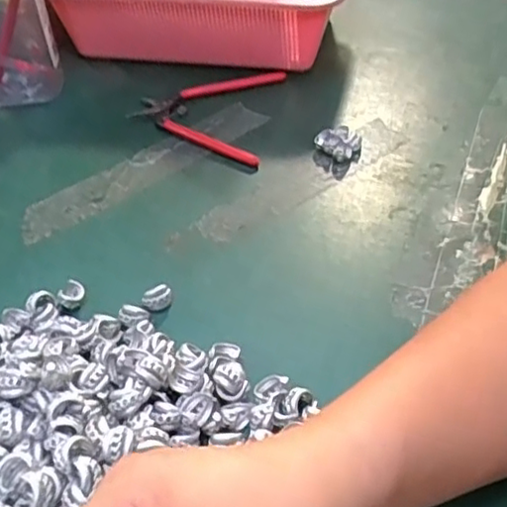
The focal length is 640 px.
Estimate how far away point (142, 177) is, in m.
0.51
